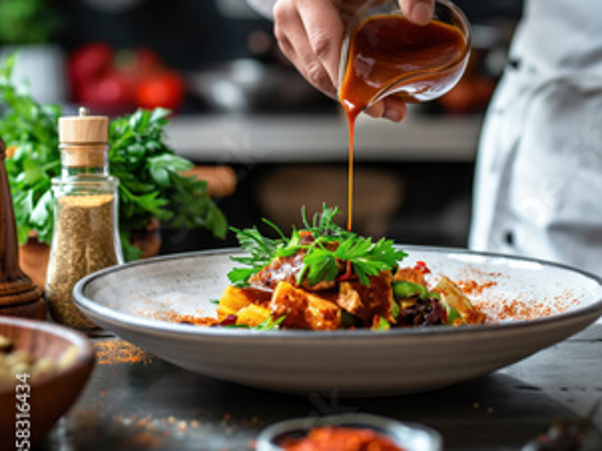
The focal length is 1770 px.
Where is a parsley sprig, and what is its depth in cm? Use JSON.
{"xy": [315, 250], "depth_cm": 100.1}
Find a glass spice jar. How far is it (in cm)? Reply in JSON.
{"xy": [80, 214], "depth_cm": 108.1}
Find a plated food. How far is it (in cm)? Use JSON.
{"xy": [345, 350], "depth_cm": 86.6}
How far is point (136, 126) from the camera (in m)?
1.201
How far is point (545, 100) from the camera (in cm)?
145.3
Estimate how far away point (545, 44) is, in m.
1.490
